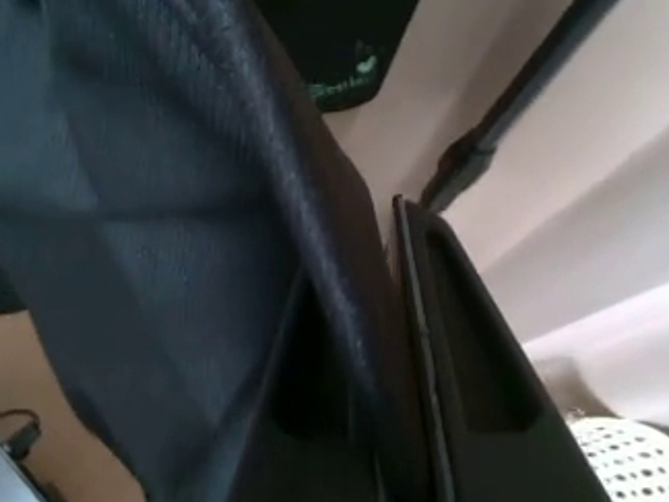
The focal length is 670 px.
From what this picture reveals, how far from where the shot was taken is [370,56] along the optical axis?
68.9 centimetres

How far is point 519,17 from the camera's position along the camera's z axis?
0.658 metres

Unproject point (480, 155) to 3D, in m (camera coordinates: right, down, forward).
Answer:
(0.102, -0.067, 0.467)

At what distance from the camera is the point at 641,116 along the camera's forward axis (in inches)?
25.39

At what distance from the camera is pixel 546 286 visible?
89.5cm

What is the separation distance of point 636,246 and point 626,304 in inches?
3.18

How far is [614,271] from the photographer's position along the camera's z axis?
76.7 centimetres

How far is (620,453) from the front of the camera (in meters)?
1.072

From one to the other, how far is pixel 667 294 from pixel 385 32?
0.420 m

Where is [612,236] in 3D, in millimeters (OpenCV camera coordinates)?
(318, -16, 759)

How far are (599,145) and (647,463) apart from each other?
0.620 metres

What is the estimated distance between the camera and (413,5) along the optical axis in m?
0.657

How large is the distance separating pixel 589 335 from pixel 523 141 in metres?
0.333

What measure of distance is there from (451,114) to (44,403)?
0.768 metres

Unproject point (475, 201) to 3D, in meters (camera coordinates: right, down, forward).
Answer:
(0.178, -0.062, 0.840)

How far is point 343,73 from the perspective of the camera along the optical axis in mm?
703

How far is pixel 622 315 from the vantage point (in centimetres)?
80.9
